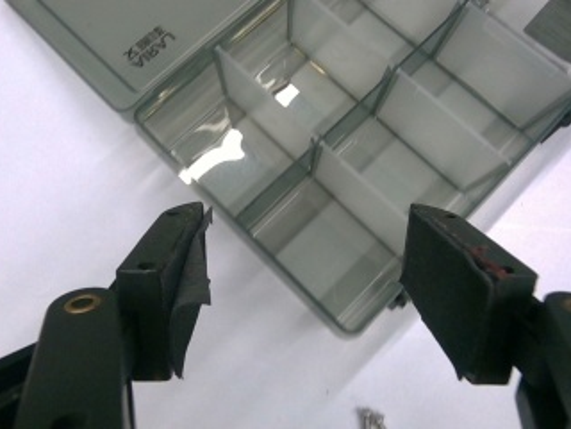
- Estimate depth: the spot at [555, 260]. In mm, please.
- Around 197 mm.
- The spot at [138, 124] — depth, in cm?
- Around 16.3 cm.
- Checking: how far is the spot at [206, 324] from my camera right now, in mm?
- Around 183 mm.
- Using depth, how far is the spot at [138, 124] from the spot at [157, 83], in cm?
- Around 3.6 cm.
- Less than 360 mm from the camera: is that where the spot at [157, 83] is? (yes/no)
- Yes.
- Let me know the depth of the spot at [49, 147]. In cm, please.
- Around 20.1 cm.
